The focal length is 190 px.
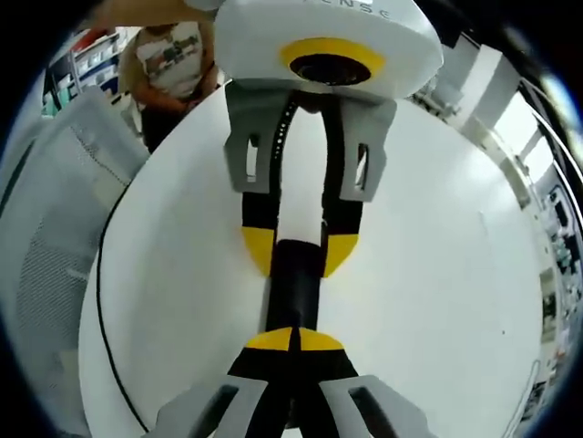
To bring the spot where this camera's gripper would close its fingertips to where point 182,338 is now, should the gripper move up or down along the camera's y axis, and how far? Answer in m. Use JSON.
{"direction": "down", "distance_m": 0.029}

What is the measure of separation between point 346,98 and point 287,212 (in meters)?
0.123

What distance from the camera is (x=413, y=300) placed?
158 mm

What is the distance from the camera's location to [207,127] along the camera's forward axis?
0.237 meters

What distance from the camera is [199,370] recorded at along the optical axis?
0.370 feet

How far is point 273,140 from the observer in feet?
0.302

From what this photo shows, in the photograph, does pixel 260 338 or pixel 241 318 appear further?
pixel 241 318

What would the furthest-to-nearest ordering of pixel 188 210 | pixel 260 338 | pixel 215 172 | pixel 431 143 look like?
pixel 431 143 → pixel 215 172 → pixel 188 210 → pixel 260 338

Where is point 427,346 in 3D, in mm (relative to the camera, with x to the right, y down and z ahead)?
(140, 115, 137)

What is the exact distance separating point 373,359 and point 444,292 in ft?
0.387

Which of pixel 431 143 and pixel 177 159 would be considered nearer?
pixel 177 159

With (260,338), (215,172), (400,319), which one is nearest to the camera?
(260,338)

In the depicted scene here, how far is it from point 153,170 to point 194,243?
13.3cm

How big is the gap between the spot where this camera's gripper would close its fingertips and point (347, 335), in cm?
4.7

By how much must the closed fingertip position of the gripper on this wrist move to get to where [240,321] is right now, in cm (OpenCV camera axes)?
(-5.2, 1.3, 0.9)

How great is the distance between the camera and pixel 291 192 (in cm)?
19.6

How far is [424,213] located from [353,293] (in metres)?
0.154

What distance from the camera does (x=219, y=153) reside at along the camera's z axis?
8.36 inches

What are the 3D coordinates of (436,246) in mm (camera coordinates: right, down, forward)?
(181, 15, 191)

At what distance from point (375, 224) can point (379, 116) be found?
0.130m

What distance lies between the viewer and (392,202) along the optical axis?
0.690 feet

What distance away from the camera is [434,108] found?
1633 millimetres

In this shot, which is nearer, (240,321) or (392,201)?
(240,321)

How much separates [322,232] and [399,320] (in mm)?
116

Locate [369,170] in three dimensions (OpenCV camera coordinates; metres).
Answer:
(0.044, -0.037, 0.100)

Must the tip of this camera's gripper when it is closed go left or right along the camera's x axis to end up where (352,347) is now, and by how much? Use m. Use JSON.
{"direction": "right", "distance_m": 0.039}

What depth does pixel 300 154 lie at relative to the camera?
0.738 feet
